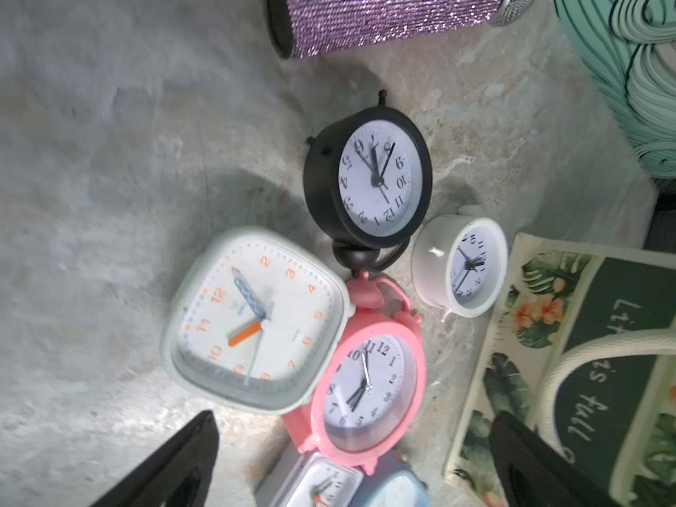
An arrow in the image starts at the white clock at (459, 249) and ends at the pink round alarm clock at (357, 416). Ignoring vertical movement, which way does it point, left or right? -> left
To slide the white clock at (459, 249) toward the centre of the photo, which side of it should I push, left or right? -> right
